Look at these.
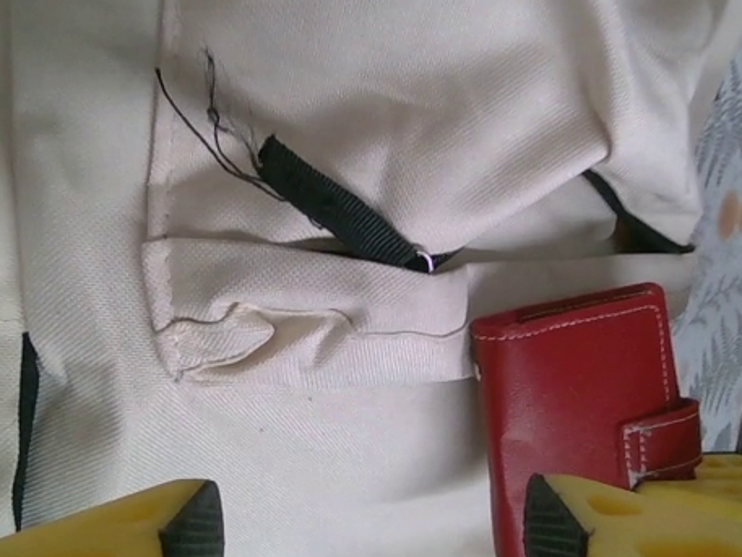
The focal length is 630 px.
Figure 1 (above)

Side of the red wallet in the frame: right.
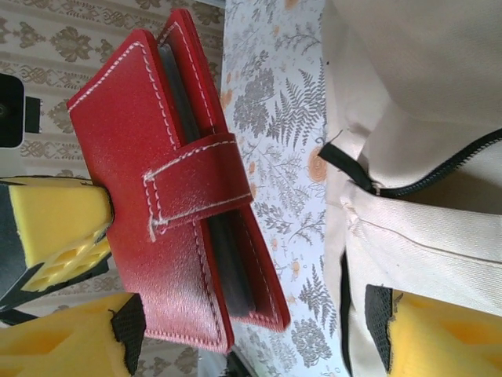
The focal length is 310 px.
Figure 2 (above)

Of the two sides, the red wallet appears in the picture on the left.
